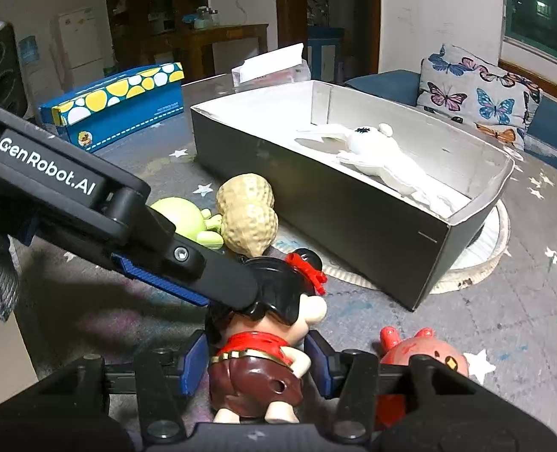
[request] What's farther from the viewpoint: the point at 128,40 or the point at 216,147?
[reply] point at 128,40
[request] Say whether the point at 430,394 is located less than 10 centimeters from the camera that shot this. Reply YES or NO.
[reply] YES
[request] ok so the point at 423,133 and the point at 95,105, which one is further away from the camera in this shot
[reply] point at 95,105
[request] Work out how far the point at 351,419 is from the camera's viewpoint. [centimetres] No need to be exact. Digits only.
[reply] 6
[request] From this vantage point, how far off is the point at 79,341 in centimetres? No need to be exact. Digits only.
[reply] 17
